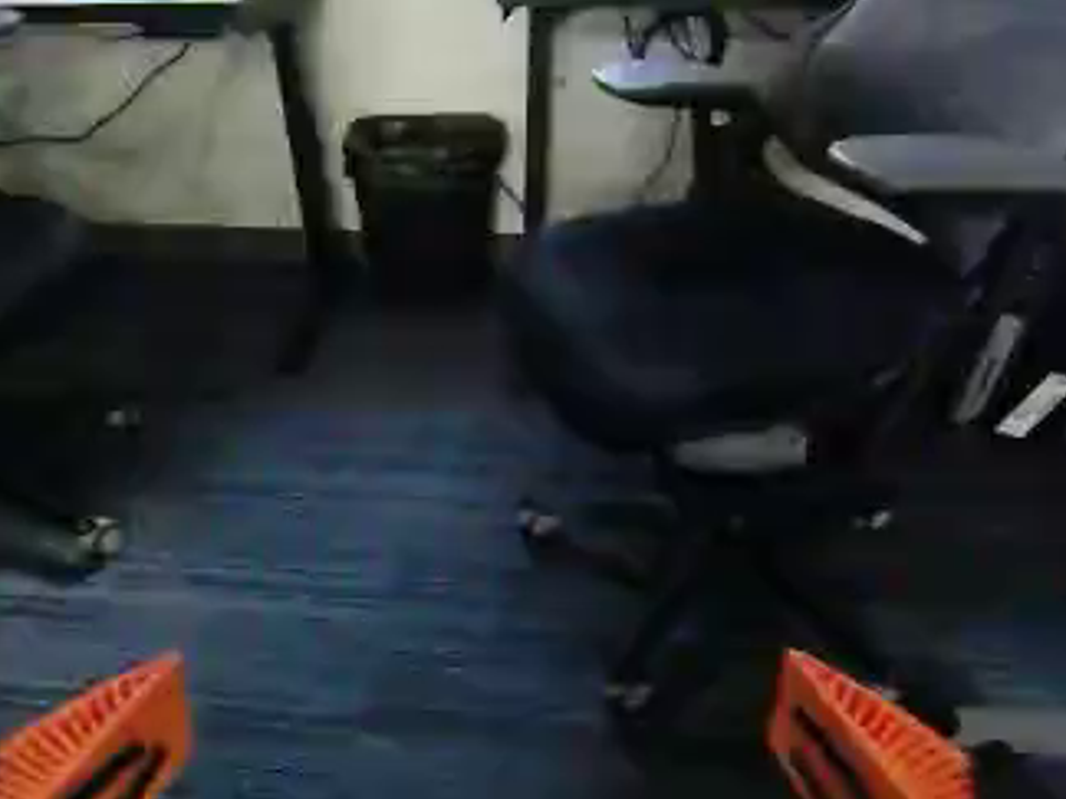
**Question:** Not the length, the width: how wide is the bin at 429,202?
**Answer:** 31.7 cm

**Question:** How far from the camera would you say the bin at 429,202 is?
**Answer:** 178.9 cm

